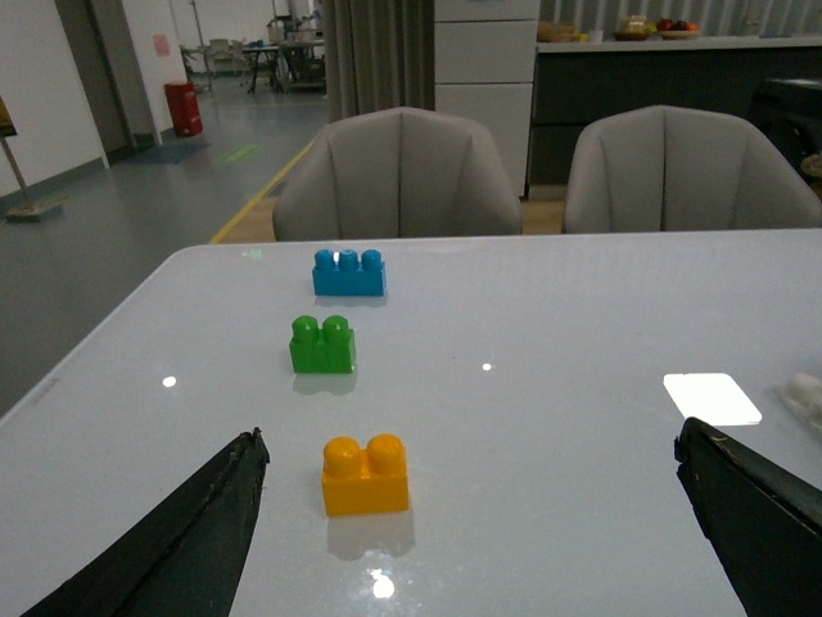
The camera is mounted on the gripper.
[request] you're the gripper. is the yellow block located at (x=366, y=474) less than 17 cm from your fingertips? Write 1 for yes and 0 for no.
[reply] 0
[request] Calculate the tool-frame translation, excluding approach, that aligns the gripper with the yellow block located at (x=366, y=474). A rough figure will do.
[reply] 4 cm to the left and 22 cm down
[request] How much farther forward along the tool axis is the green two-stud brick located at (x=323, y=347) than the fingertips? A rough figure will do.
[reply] 37 cm
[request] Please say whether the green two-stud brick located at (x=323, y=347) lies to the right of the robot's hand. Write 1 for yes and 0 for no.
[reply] 0
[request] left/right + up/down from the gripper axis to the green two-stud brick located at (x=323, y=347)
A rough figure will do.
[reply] 10 cm to the left and 23 cm down
